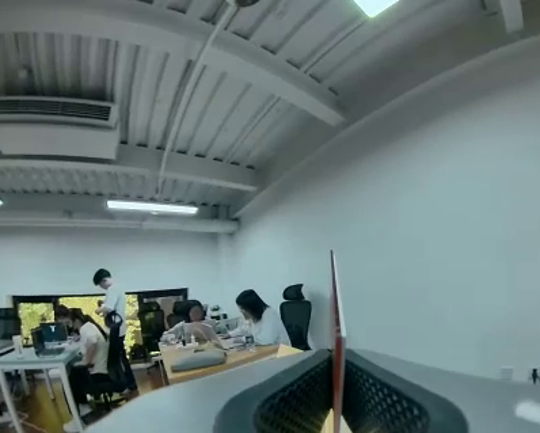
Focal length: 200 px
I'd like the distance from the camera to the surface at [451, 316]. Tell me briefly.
Depth: 0.89 m.
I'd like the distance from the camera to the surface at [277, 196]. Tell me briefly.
Depth: 2.80 m.
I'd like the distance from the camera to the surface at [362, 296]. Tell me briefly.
Depth: 1.52 m.
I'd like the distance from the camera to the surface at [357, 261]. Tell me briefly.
Depth: 1.61 m.
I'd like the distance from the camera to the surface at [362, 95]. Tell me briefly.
Depth: 1.60 m.
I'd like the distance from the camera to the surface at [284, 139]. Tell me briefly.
Depth: 2.48 m.
